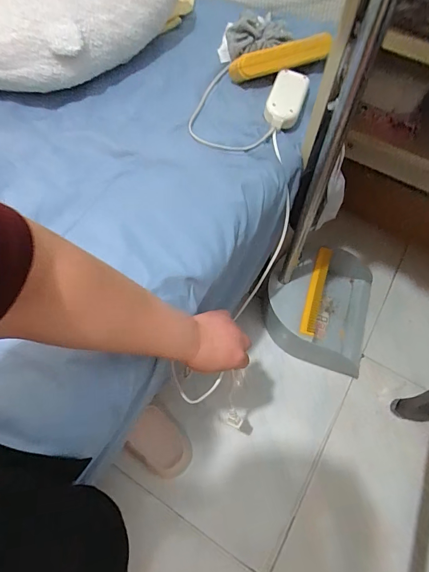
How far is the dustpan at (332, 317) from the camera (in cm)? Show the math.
Opposite edges: (336, 248), (336, 372)
Physical size: about 29.4 cm
Size in the image = 372 - 248 = 124 px
Focal length: about 350 px
Depth = focal length * physical size / size in the image = 350 * 29.4 / 124 = 83.0 cm
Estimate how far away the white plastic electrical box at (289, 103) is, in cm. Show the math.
Opposite edges: (296, 72), (275, 129)
Physical size: about 9.9 cm
Size in the image = sqrt((296 - 275)^2 + (129 - 72)^2) = 61 px
Depth = focal length * physical size / size in the image = 350 * 9.9 / 61 = 56.8 cm
